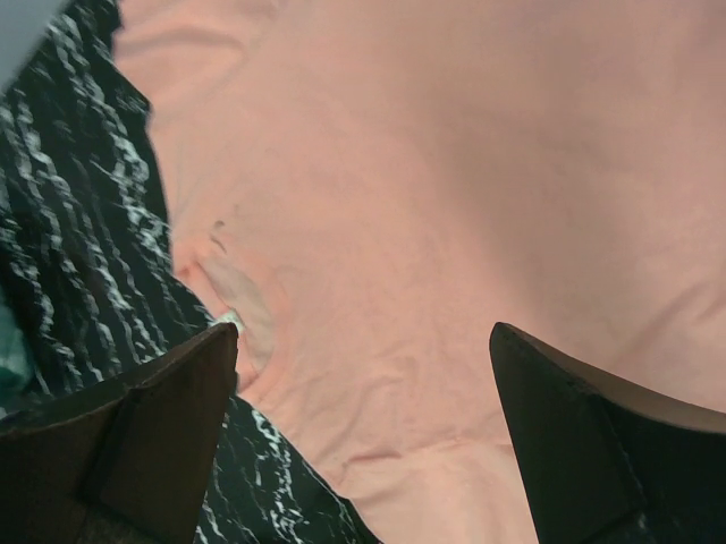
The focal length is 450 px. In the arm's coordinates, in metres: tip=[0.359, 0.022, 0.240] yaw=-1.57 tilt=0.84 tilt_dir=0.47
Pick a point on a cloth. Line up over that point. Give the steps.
Cloth: pixel (402, 176)
Going straight down, the gripper lands at: (492, 264)
Gap right in the picture ≈ -0.074 m
Gap up in the picture ≈ 0.069 m
Picture right, in the arm's axes = (cos(yaw), sin(yaw)) = (cos(-1.57), sin(-1.57)) = (0.001, -1.000)
Picture up, in the arm's axes = (-sin(yaw), cos(yaw)) = (1.000, 0.001)
Move = gap right · picture right + gap up · picture up = -0.074 · (0.001, -1.000) + 0.069 · (1.000, 0.001) = (0.069, 0.074) m
New position = tip + move = (0.359, 0.022) + (0.069, 0.074) = (0.428, 0.096) m
Length of the move = √(0.069² + 0.074²) = 0.101 m
Already lined up (within 0.02 m)? 0.101 ≥ 0.02, so no
